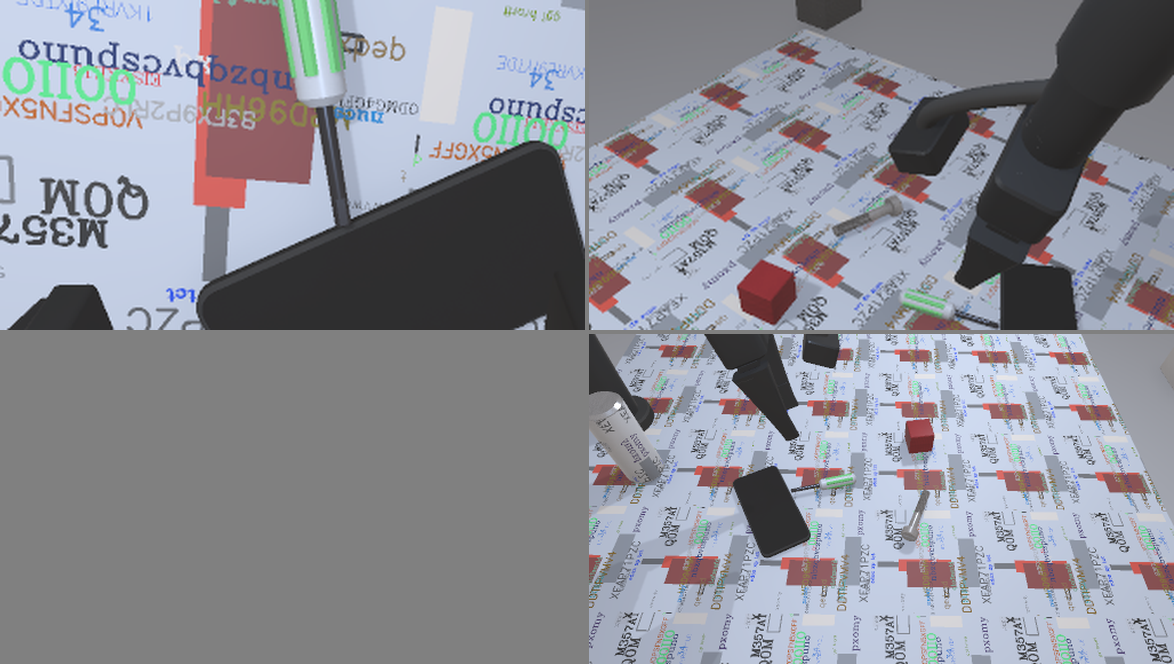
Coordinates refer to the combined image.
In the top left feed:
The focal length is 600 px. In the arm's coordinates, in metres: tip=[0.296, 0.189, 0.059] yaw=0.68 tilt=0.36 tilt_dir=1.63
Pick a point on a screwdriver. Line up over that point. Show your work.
Screwdriver: pixel (313, 37)
Spot straight below the gripper: (282, 162)
Offset right in the image ≈ 0.012 m
Offset up in the image ≈ 0.040 m
Image right, in the arm's axes = (cos(yaw), sin(yaw)) = (cos(0.68), sin(0.68)) = (0.778, 0.629)
Image up, in the arm's axes = (-sin(yaw), cos(yaw)) = (-0.629, 0.778)
Move = offset right × image right + offset up × image up = 0.012 × (0.778, 0.629) + 0.040 × (-0.629, 0.778) = (-0.016, 0.039) m
Goal = tip + move = (0.296, 0.189) + (-0.016, 0.039) = (0.280, 0.228) m
Distance to move = √((-0.016)² + 0.039²) = 0.042 m
Lined up already (within 0.02 m)? 0.042 ≥ 0.02, so no
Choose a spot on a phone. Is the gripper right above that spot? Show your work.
Phone: pixel (395, 289)
Spot straight below the gripper: (282, 162)
Offset right in the image ≈ 0.037 m
Offset up in the image ≈ -0.049 m
Image right, in the arm's axes = (cos(yaw), sin(yaw)) = (cos(0.68), sin(0.68)) = (0.778, 0.629)
Image up, in the arm's axes = (-sin(yaw), cos(yaw)) = (-0.629, 0.778)
Move = offset right × image right + offset up × image up = 0.037 × (0.778, 0.629) + (-0.049) × (-0.629, 0.778) = (0.060, -0.015) m
Goal = tip + move = (0.296, 0.189) + (0.060, -0.015) = (0.356, 0.174) m
Distance to move = √(0.060² + (-0.015)²) = 0.062 m
Lined up (within 0.02 m)? 0.062 ≥ 0.02, so no
